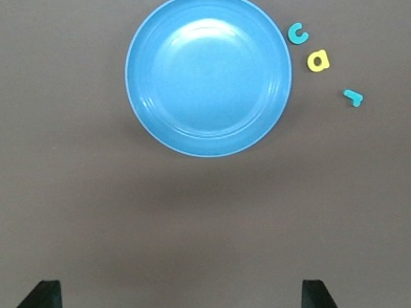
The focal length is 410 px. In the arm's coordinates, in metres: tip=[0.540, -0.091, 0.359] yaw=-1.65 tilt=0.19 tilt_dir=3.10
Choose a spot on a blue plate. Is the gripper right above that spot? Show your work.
Blue plate: pixel (207, 73)
Spot straight below the gripper: (197, 107)
Offset right in the image ≈ 0.014 m
Offset up in the image ≈ 0.041 m
Image right, in the arm's axes = (cos(yaw), sin(yaw)) = (cos(-1.65), sin(-1.65)) = (-0.079, -0.997)
Image up, in the arm's axes = (-sin(yaw), cos(yaw)) = (0.997, -0.079)
Move = offset right × image right + offset up × image up = 0.014 × (-0.079, -0.997) + 0.041 × (0.997, -0.079) = (0.040, -0.017) m
New position = tip + move = (0.540, -0.091) + (0.040, -0.017) = (0.580, -0.108) m
Distance to move = √(0.040² + (-0.017)²) = 0.043 m
Lined up (within 0.02 m)? 0.043 ≥ 0.02, so no
